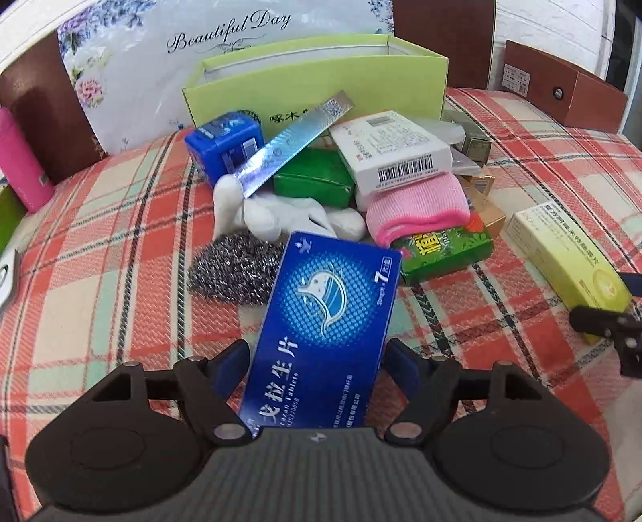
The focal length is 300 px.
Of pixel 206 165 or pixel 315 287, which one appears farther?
pixel 206 165

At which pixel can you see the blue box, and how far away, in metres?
(325, 321), 0.131 metres

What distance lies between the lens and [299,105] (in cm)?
26.6

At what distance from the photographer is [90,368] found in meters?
0.160

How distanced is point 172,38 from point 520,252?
0.472 m

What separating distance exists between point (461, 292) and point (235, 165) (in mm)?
203

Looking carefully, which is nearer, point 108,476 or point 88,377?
point 108,476

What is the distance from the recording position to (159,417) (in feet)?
0.194

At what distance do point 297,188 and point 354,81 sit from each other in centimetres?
14.2

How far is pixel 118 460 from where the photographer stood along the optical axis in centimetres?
4.2

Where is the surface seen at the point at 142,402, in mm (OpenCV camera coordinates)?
(-49, 37, 68)

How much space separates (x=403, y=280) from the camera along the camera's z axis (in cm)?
18.5

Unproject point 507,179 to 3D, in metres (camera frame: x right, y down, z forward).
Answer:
(0.199, -0.096, 0.254)

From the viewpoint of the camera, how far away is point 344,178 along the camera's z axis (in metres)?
0.216

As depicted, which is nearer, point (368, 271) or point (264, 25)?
point (368, 271)

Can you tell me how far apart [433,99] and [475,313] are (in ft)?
0.835

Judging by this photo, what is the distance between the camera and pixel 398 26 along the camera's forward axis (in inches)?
12.94

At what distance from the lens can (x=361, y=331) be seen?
127 millimetres
